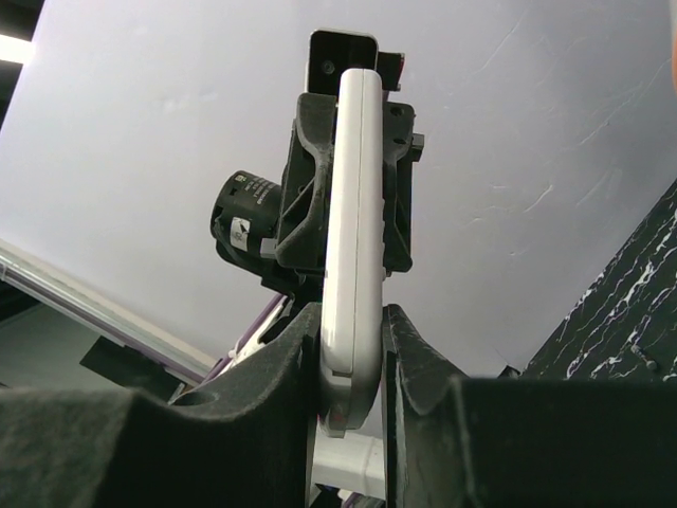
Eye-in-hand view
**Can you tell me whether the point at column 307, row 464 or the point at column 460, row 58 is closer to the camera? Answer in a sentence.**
Comparing the point at column 307, row 464 with the point at column 460, row 58, the nearer to the camera is the point at column 307, row 464.

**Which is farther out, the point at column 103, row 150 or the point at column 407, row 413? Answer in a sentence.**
In terms of distance to the camera, between the point at column 103, row 150 and the point at column 407, row 413 the larger belongs to the point at column 103, row 150.

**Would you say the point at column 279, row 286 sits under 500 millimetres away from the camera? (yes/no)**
Yes

